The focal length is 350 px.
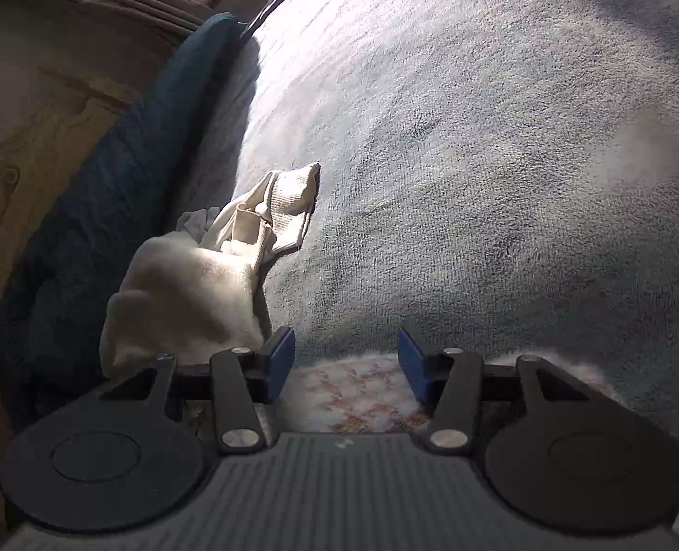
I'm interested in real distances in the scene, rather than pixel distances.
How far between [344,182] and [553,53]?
0.18 metres

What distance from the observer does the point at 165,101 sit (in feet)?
2.40

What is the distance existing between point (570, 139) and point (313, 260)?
0.663 feet

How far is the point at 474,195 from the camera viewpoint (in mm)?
181

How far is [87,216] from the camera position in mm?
652

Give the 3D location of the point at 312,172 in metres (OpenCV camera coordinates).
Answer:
(-0.025, -0.093, 0.313)

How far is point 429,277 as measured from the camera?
7.57 inches

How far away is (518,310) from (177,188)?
0.81 meters

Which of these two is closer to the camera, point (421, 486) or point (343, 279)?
point (421, 486)

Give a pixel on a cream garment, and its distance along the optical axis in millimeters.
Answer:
[186,291], 359 millimeters

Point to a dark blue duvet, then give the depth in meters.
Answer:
(101,206), 0.660 meters

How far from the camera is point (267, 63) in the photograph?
0.57 m

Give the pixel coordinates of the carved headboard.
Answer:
(6,149)

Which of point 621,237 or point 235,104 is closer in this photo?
point 621,237

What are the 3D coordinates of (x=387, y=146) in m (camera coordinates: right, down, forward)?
(0.035, -0.094, 0.247)

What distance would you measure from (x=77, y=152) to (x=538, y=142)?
1.50 metres

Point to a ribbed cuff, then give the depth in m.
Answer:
(291,206), 0.316 m

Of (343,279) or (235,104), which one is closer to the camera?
(343,279)

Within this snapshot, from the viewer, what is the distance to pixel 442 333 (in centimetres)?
17.6

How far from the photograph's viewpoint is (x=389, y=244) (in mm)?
222

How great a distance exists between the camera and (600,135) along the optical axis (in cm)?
12.7
